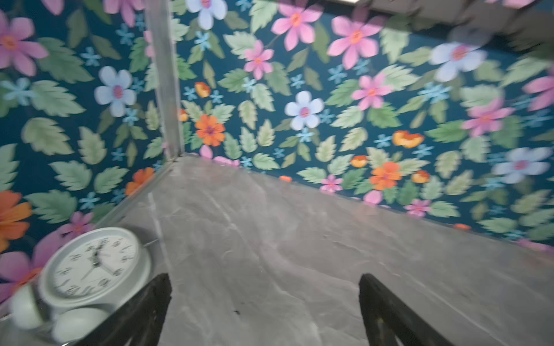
Say whether the arm needs to shift left or right to align with the round white alarm clock. left
Find the distance between the round white alarm clock and the camera. 25.1 centimeters
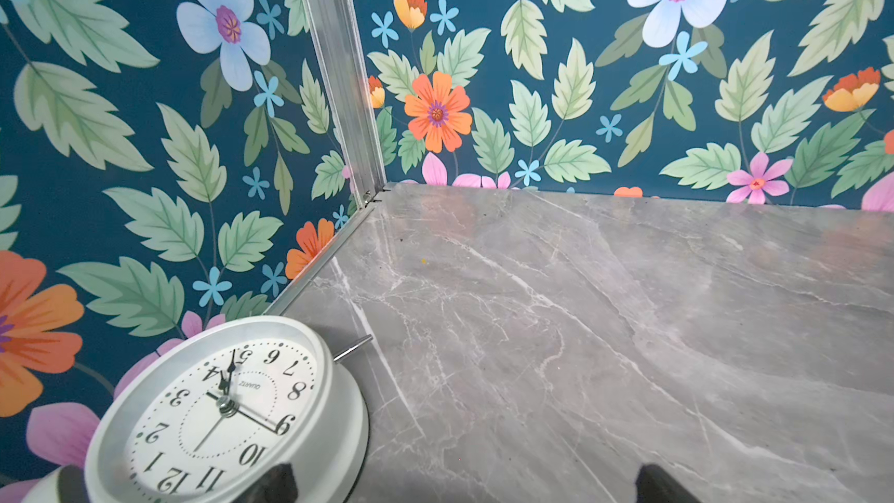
Say whether the arm needs to shift left or right to align with the round white alarm clock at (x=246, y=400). left
Find the distance between the round white alarm clock and the camera. 16.8 centimeters
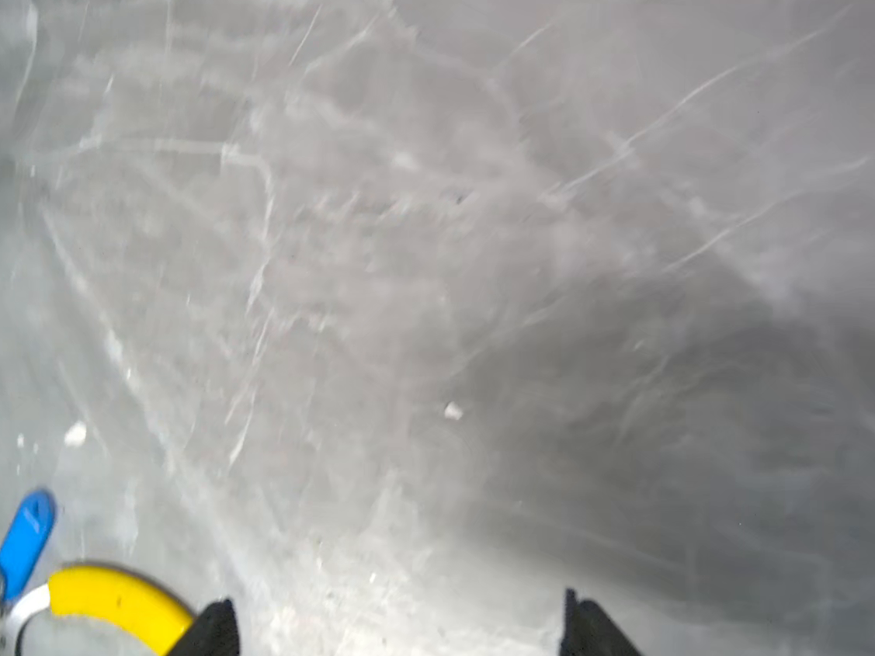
Say whether the arm needs to shift left or right to align with the blue tag. left
Find the distance between the blue tag and the camera. 23.6 centimeters
